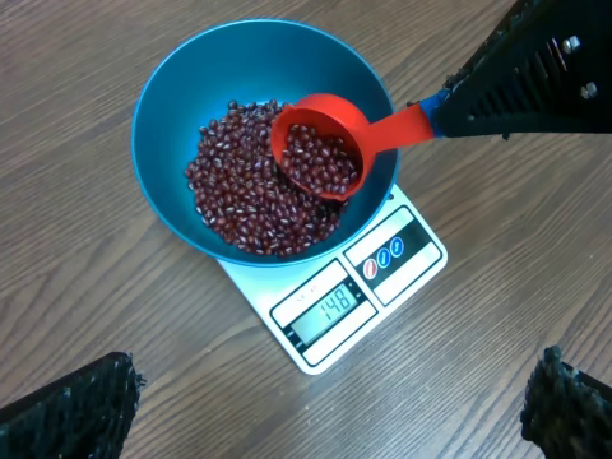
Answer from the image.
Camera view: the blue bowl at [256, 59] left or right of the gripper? Left, no doubt.
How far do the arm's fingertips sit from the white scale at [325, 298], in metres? 0.228 metres in a straight line.
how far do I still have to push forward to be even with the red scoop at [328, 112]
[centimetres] 15.6 centimetres along the approach axis.
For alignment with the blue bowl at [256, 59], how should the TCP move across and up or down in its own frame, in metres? Go 0.060 metres left and 0.052 metres up.
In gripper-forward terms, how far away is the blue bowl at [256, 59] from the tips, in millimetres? I'd say 256 millimetres.
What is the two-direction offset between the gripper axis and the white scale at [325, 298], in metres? Move 0.010 metres left and 0.117 metres down.
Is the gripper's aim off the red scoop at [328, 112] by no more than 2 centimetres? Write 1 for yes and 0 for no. 0
